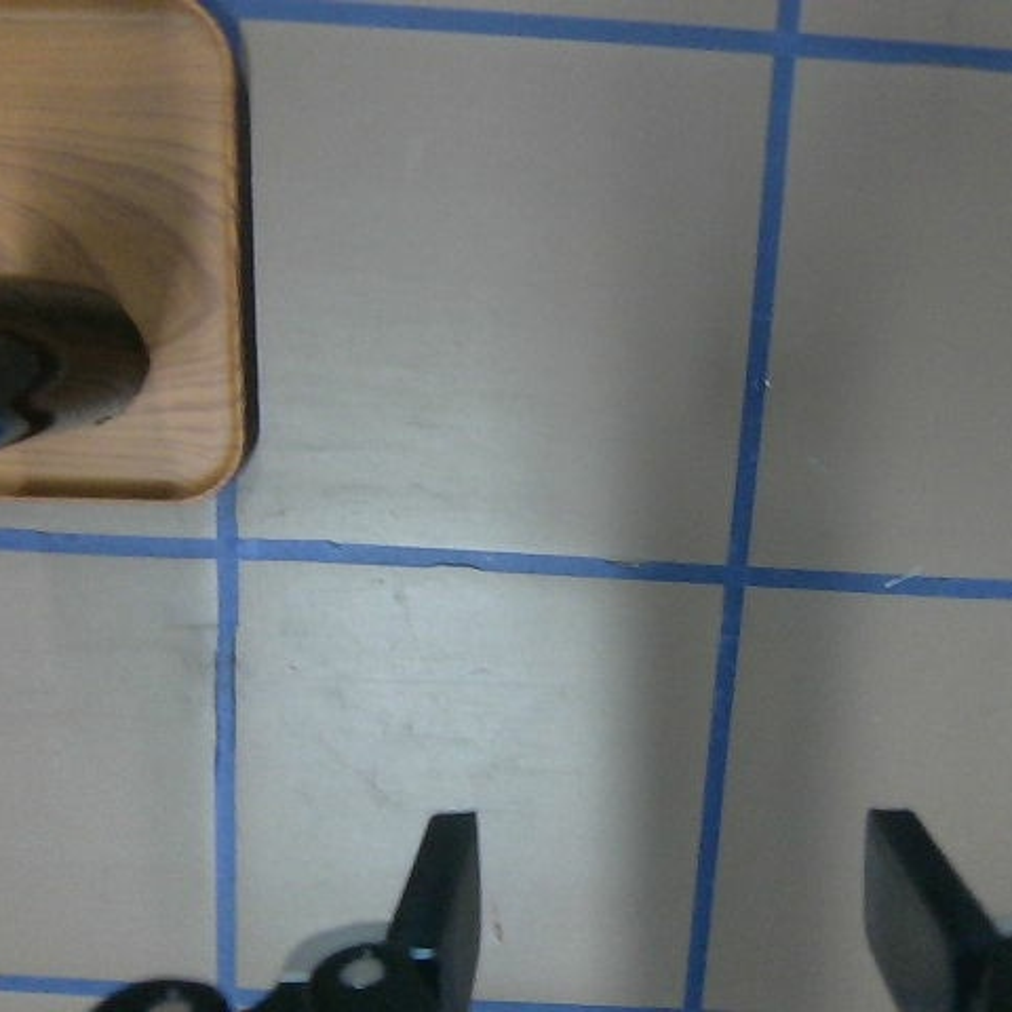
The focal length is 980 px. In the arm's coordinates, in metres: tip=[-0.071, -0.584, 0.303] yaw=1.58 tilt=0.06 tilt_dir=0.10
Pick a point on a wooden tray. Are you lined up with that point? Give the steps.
Wooden tray: pixel (79, 148)
Going straight down, the gripper lands at: (616, 523)
Gap right in the picture ≈ -0.233 m
Gap up in the picture ≈ 0.170 m
Picture right, in the arm's axes = (cos(yaw), sin(yaw)) = (cos(1.58), sin(1.58)) = (-0.009, 1.000)
Picture up, in the arm's axes = (-sin(yaw), cos(yaw)) = (-1.000, -0.009)
Move = gap right × picture right + gap up × picture up = -0.233 × (-0.009, 1.000) + 0.170 × (-1.000, -0.009) = (-0.168, -0.235) m
Goal = tip + move = (-0.071, -0.584) + (-0.168, -0.235) = (-0.239, -0.819) m
Length of the move = √((-0.168)² + (-0.235)²) = 0.289 m
Lined up (within 0.02 m)? 0.289 ≥ 0.02, so no
